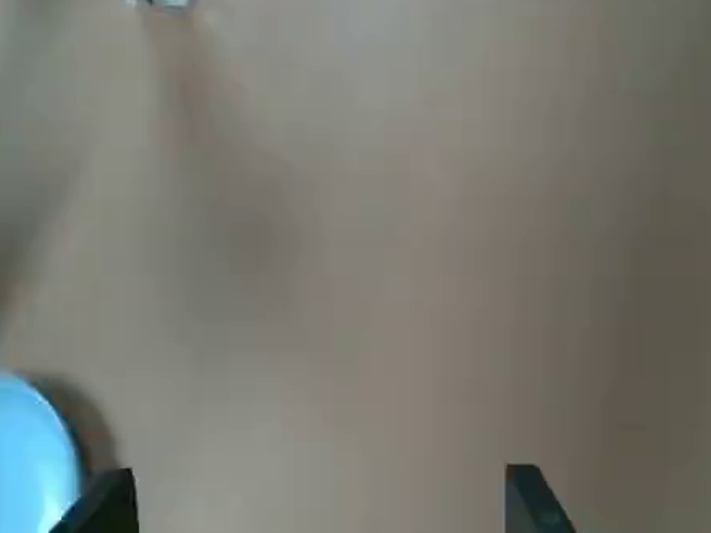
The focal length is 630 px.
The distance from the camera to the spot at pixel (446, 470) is 373 millimeters.
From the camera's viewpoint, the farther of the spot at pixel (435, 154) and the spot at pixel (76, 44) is the spot at pixel (76, 44).
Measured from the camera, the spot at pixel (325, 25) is 498 millimeters away.
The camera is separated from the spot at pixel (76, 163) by 550 millimeters.
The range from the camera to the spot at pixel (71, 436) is 465 millimeters.
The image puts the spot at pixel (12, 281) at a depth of 538 millimeters.
